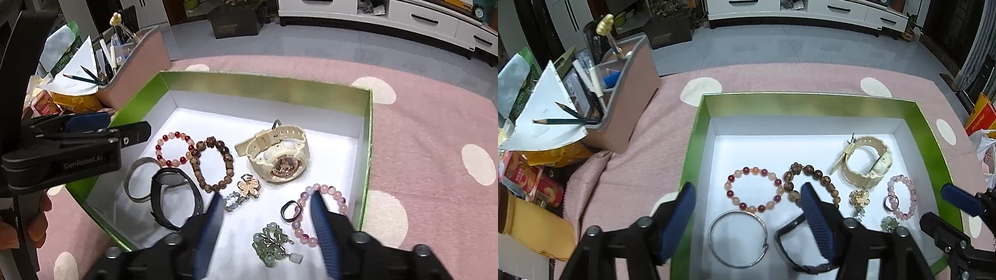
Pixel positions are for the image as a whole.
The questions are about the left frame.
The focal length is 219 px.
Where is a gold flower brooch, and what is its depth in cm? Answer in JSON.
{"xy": [249, 187], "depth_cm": 20.7}
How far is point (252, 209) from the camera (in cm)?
20.6
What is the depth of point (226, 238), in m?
0.188
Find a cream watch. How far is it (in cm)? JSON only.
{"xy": [279, 156], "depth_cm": 19.4}
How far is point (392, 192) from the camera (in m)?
0.195
